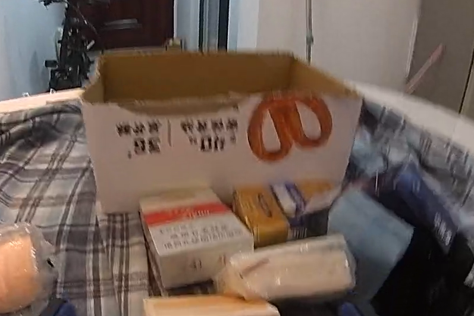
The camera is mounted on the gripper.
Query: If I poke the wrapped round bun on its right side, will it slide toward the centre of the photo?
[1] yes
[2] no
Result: [2]
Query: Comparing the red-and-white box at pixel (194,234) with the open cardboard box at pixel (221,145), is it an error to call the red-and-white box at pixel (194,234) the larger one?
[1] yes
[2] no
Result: [1]
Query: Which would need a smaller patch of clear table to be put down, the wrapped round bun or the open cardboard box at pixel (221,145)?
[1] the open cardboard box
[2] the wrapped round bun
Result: [2]
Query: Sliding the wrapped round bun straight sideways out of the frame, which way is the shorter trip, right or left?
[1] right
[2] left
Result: [2]
